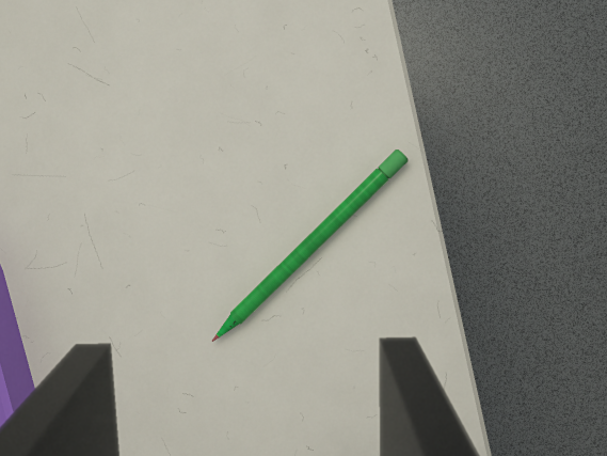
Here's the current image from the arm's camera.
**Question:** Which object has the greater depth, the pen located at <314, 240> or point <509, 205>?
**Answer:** point <509, 205>

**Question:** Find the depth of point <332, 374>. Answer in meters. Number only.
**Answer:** 0.333

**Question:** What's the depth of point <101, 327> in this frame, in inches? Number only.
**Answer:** 14.0

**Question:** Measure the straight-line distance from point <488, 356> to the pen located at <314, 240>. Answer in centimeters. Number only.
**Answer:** 85.7

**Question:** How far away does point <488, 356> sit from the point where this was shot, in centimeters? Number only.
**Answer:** 110.4

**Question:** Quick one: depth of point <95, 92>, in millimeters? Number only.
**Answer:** 354

